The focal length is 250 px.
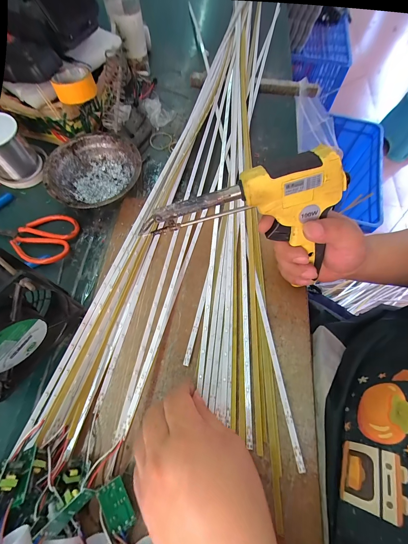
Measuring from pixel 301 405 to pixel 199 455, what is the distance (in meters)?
0.144

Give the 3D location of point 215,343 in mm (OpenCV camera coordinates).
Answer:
(13, 81, 282)

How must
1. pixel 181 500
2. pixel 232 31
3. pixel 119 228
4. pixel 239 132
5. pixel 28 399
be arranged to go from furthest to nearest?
pixel 232 31
pixel 239 132
pixel 119 228
pixel 28 399
pixel 181 500

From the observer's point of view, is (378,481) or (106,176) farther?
(106,176)

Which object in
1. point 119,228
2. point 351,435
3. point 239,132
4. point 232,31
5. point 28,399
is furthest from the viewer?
point 232,31

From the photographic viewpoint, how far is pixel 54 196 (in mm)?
320

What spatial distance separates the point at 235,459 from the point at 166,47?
0.764 m

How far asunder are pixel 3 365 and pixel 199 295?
0.657 ft

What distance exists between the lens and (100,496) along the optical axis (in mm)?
208

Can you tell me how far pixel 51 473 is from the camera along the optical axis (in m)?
0.211

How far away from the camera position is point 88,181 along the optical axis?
36.8 centimetres

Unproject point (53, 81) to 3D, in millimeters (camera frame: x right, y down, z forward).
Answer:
(-201, -254, 330)

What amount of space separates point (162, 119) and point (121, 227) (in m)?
0.230

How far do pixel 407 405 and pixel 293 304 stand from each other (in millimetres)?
136

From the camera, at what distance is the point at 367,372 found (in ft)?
0.841

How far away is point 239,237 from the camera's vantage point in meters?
0.331

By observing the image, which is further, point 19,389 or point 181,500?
point 19,389

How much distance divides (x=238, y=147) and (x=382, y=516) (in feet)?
1.425

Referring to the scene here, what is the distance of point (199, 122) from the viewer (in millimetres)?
409

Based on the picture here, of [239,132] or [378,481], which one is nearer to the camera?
[378,481]

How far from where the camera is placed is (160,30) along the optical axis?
58.9 centimetres

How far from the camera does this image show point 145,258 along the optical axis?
1.031ft

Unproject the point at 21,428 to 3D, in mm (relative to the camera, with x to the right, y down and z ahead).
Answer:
(-183, 157, 248)
